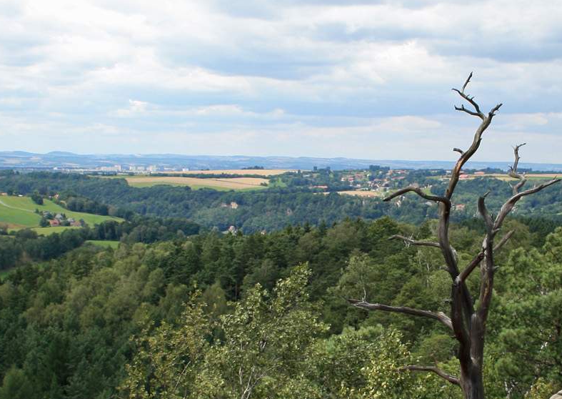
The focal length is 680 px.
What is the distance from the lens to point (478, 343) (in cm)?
1508

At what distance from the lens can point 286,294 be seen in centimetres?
2187

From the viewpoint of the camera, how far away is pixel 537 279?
82.0 ft

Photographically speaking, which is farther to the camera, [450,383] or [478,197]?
[450,383]

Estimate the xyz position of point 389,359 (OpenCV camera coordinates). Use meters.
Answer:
(2.72, 4.00, 16.43)

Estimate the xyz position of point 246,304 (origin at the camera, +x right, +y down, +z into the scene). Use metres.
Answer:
(-1.04, 3.36, 21.25)

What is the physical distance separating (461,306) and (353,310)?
4810cm

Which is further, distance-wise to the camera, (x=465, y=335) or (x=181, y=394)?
(x=181, y=394)

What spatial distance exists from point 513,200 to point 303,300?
10080 millimetres

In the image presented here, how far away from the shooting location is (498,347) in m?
23.5

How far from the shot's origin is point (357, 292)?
2480 inches

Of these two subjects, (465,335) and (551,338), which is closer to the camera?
(465,335)

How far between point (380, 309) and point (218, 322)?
295 inches

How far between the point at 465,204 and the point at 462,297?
2916 millimetres

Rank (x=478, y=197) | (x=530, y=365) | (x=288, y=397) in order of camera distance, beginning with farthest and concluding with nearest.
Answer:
(x=530, y=365) > (x=288, y=397) > (x=478, y=197)

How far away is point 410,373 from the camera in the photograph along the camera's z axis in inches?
656

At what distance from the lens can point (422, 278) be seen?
6290 centimetres

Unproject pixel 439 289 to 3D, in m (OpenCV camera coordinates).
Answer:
(12.38, 7.03, 51.51)

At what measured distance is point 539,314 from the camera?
2204 cm

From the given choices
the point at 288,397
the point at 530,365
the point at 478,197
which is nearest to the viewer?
the point at 478,197

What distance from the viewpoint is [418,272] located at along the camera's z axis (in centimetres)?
6631

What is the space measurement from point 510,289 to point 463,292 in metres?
13.5

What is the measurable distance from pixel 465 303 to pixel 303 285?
814cm
